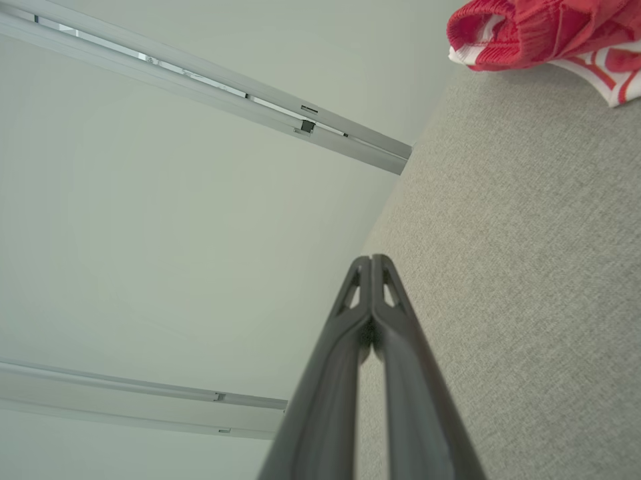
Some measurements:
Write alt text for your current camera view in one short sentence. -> A gripper points across a speckled grey surface towards a bunched red and white cloth beside pale panels.
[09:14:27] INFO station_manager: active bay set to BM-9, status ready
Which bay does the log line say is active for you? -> BM-9
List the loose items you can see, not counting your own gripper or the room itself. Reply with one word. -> Cloth
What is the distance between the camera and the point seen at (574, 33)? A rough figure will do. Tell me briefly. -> It's roughly 5 inches from the lens.
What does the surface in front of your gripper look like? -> Grey, finely textured
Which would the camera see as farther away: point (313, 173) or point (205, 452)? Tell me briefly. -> Farther: point (205, 452)
